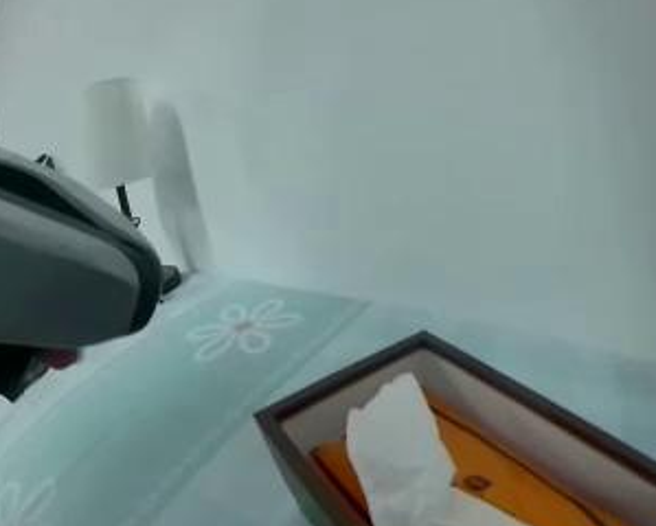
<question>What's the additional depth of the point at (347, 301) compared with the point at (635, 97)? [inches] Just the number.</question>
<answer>10.3</answer>
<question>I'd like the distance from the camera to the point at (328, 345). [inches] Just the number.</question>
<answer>15.5</answer>
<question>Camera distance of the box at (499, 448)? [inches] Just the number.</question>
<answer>5.9</answer>
